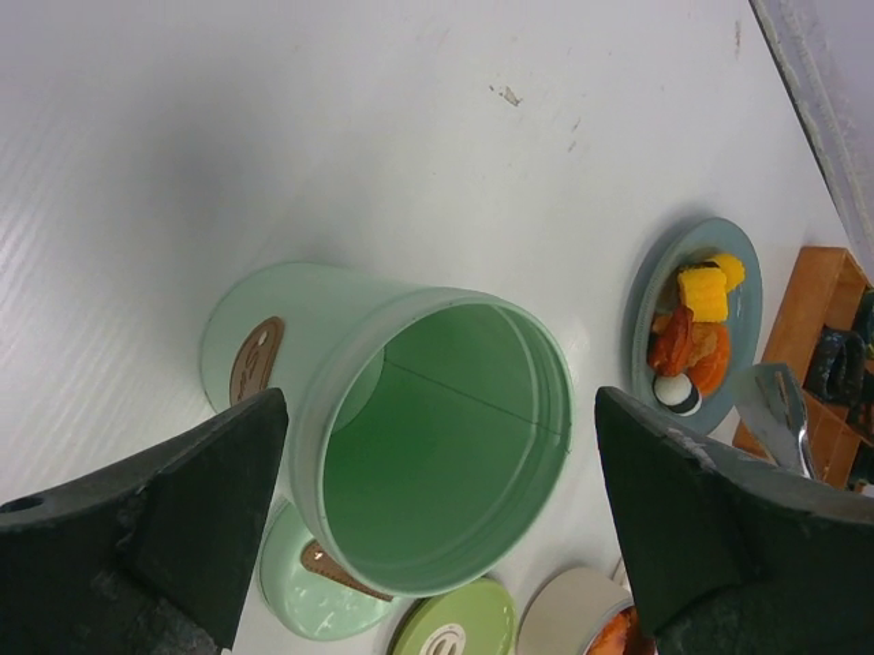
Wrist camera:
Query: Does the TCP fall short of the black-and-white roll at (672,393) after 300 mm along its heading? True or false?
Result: false
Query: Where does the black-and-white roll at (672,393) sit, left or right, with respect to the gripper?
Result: right
